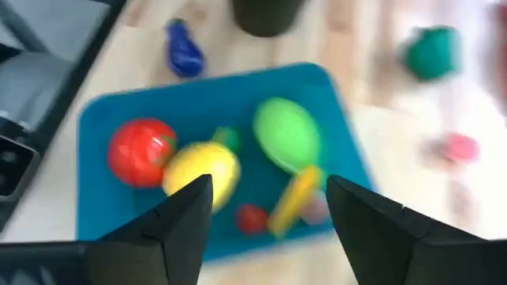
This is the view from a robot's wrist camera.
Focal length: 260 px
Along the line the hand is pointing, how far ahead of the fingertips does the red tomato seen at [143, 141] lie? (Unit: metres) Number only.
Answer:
0.079
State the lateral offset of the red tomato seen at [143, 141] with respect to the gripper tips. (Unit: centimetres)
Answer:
left 8.8
